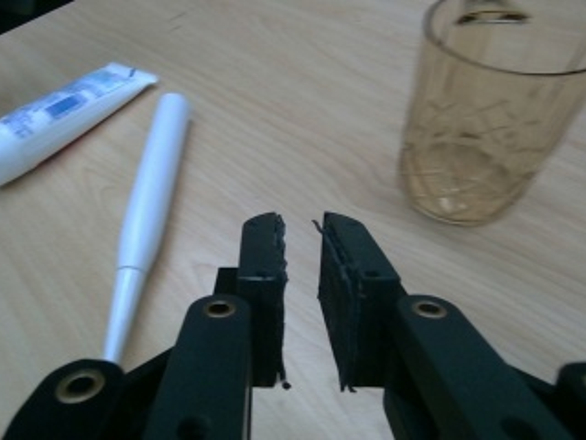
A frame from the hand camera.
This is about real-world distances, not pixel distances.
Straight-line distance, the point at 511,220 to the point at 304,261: 12.2cm.
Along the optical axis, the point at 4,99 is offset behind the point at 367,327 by 26.8cm.
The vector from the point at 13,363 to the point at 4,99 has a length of 26.6cm.
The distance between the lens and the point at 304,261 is 22.8cm.
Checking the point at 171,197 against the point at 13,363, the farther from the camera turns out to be the point at 171,197.
